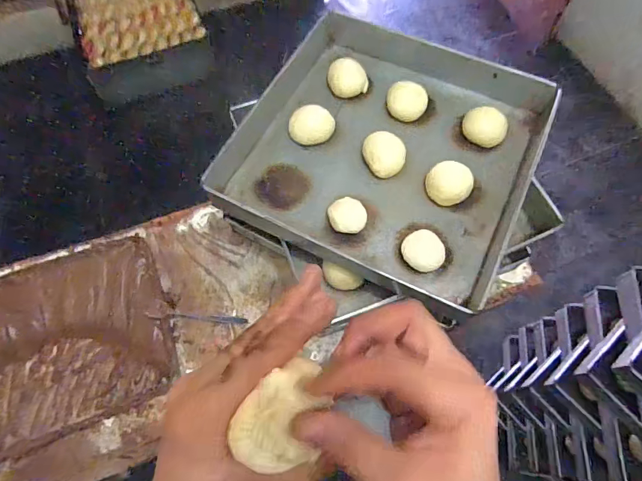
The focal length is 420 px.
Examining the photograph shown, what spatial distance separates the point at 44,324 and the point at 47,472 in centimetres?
23.5

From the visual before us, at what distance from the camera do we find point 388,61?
2.497 feet

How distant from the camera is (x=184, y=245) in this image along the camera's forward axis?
2.626ft

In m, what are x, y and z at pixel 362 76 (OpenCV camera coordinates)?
(0.071, -0.282, 0.717)

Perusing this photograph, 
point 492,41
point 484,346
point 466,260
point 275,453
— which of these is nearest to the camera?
point 275,453

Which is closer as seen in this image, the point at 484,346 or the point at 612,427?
the point at 612,427

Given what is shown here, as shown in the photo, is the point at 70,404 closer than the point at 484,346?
Yes

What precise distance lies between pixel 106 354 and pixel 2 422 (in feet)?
0.600

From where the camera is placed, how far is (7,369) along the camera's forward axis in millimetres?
691

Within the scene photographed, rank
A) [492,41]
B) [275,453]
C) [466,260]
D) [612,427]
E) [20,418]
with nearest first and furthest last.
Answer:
[275,453], [466,260], [20,418], [612,427], [492,41]

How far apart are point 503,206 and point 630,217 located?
113.5 centimetres

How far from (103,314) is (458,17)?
2379mm

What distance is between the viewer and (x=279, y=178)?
665 millimetres

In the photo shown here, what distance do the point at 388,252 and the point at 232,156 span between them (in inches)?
10.92

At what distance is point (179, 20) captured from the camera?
1663mm

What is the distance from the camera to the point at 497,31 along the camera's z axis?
2.220m

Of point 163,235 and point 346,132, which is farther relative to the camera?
point 163,235

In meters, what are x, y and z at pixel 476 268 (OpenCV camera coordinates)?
(0.221, 0.040, 0.592)

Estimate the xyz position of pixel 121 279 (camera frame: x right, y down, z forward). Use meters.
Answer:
(-0.343, 0.067, 0.716)

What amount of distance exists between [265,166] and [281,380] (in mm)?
494

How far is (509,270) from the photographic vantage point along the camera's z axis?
0.778 meters

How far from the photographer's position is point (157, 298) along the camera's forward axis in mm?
739

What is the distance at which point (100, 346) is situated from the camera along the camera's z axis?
707 millimetres
